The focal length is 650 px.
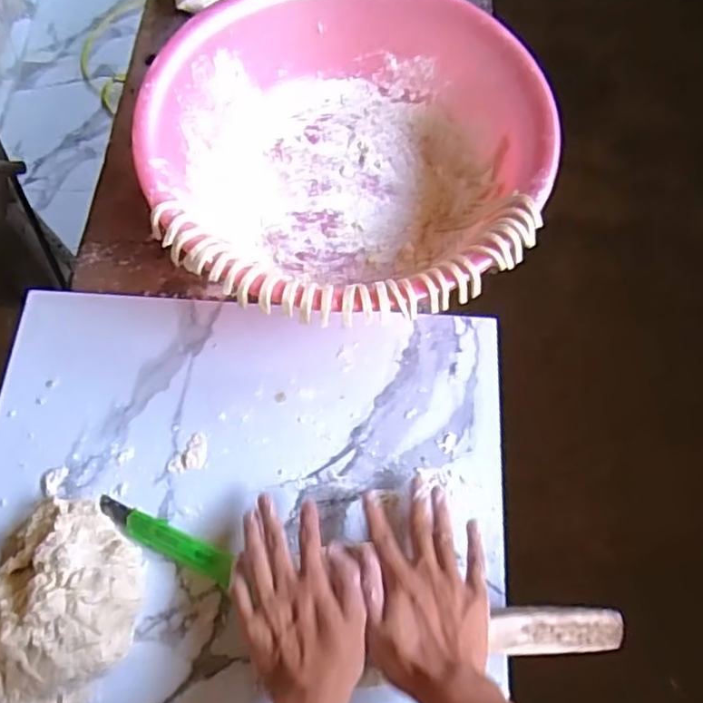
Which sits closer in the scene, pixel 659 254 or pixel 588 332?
pixel 588 332

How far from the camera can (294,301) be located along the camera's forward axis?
570 millimetres

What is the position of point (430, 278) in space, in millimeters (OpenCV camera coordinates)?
(70, -66, 584)

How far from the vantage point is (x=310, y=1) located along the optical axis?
0.742 meters

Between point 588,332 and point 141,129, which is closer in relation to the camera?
point 141,129

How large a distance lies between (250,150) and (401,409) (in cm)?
36.2

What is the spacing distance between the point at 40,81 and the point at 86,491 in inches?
73.31

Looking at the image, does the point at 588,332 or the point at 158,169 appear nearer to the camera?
the point at 158,169

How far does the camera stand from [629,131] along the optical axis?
207.5 cm

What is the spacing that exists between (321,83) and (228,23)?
137 mm

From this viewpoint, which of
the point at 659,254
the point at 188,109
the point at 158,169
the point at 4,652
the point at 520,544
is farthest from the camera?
the point at 659,254

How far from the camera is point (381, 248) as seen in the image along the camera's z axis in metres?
0.724

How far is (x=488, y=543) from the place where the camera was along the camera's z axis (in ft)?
1.951

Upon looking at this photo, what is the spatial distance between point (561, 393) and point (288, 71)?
1.192 meters

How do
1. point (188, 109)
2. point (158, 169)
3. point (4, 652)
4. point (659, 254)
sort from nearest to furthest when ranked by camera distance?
1. point (4, 652)
2. point (158, 169)
3. point (188, 109)
4. point (659, 254)

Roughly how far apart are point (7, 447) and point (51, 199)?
1376 millimetres

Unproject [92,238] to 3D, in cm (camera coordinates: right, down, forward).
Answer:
(-29.5, -12.9, 73.1)

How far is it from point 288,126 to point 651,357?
159.8 cm

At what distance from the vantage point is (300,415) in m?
0.636

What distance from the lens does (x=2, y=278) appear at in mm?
1049

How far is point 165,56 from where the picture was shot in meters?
0.676

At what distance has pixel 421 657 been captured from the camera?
47.9 cm

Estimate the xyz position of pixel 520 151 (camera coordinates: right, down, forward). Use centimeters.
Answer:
(17.6, -20.9, 68.6)
